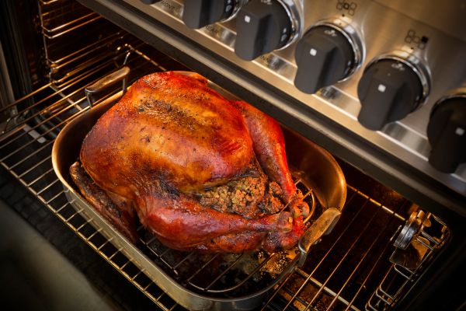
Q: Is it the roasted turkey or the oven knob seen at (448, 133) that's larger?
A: the roasted turkey
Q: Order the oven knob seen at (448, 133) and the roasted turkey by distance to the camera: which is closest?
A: the oven knob
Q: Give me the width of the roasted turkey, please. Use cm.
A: about 22.8 cm
